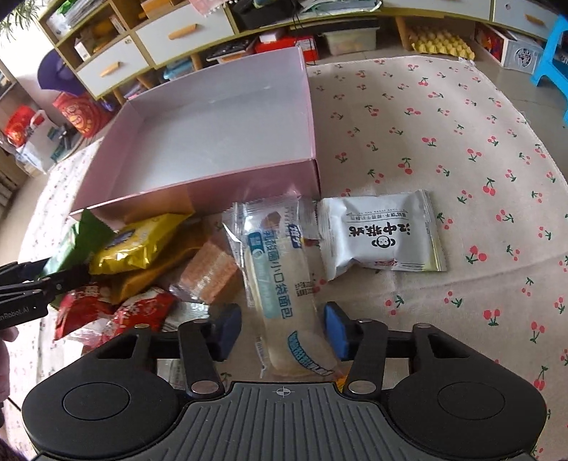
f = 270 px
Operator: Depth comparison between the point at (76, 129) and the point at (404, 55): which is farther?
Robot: The point at (76, 129)
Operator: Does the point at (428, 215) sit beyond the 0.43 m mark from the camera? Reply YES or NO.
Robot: NO
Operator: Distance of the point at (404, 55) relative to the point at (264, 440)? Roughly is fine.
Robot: About 1.17 m
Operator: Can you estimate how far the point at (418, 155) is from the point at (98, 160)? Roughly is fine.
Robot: About 0.34 m
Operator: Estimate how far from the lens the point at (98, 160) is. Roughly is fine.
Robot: About 0.26 m
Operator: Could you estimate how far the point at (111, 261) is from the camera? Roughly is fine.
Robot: About 0.18 m
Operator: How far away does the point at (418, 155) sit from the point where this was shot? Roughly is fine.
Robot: About 0.20 m
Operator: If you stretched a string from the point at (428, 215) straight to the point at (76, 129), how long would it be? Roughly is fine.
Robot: About 1.85 m
